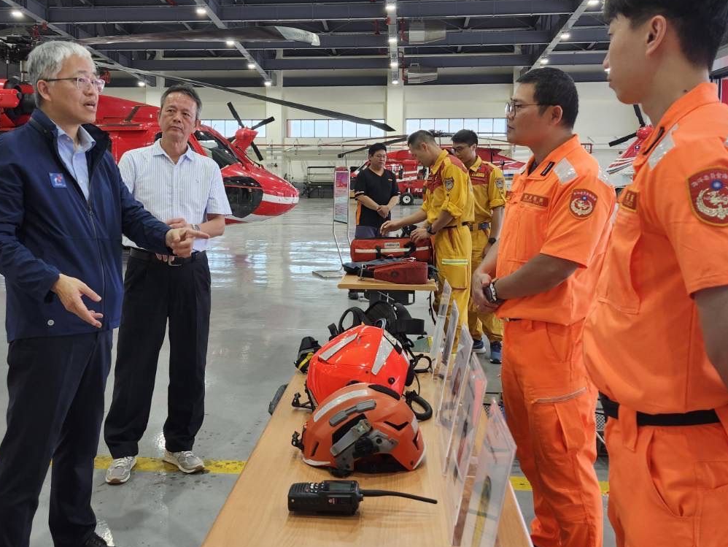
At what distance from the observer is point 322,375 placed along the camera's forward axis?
2050mm

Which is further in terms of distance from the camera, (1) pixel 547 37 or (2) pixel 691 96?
(1) pixel 547 37

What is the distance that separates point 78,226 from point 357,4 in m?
14.9

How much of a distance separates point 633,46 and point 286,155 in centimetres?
2691

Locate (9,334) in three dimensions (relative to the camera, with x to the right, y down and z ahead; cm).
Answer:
(-116, 20, 192)

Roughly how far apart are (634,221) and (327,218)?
56.9 feet

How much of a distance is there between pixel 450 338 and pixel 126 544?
1.53 metres

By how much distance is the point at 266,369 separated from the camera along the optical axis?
4555mm

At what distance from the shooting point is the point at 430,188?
16.5 feet

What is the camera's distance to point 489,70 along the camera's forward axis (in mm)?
26704

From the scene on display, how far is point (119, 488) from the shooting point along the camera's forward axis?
286 centimetres

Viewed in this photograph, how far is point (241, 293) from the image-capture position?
23.7 feet

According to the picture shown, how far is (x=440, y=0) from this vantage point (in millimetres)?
14912

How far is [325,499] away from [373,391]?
0.34 m

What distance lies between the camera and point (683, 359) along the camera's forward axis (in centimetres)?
112

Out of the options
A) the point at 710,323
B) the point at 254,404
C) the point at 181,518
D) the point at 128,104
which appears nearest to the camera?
the point at 710,323

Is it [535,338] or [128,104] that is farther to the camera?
[128,104]

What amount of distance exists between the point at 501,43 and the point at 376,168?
13.3 metres

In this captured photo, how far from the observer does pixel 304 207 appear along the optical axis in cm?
2362

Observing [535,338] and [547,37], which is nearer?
[535,338]

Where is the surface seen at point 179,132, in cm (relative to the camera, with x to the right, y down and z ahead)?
(-91, -69, 288)

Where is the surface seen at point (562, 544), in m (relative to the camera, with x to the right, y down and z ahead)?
(0.63, 0.87, 2.08)

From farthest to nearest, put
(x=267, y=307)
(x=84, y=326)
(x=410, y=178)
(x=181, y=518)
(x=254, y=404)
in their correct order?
1. (x=410, y=178)
2. (x=267, y=307)
3. (x=254, y=404)
4. (x=181, y=518)
5. (x=84, y=326)
